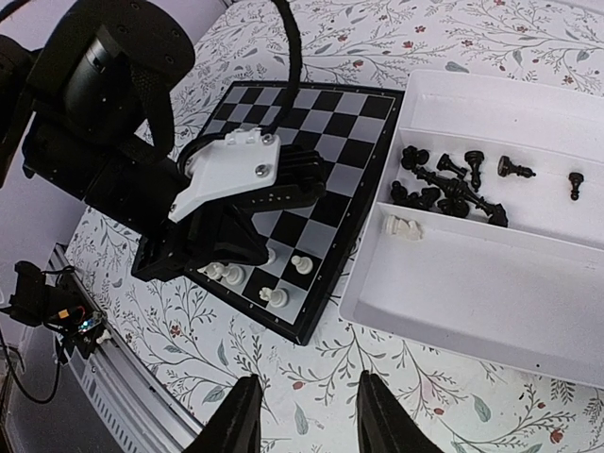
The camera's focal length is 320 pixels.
What's the remaining forward stroke to the white pawn @ x=303, y=263? Round it.
18 centimetres.
From the fingertips, how far forward (along the gripper axis) is the white two-compartment tray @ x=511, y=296? Round it.
11 centimetres.
What depth does the camera see the board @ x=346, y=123 at? Round it.
33 centimetres.
what's the in-plane offset to the board from the tool tip's line
Round it.
Right: 5 centimetres and up: 4 centimetres.
Tell me the sideways distance I'd have to cover to line up with the white two-compartment tray. Round it.
Right: 17 centimetres.
